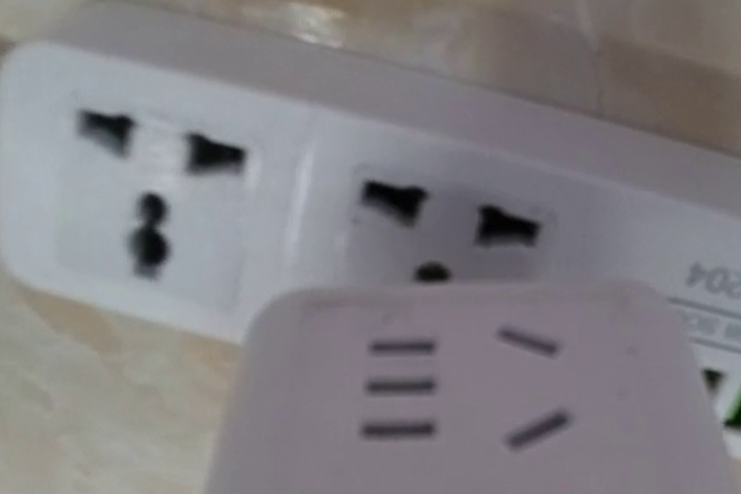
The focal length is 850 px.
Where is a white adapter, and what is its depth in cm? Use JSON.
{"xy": [454, 456], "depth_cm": 7.8}
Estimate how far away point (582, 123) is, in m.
0.153
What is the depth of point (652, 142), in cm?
15.4
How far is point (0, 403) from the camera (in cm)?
20.0
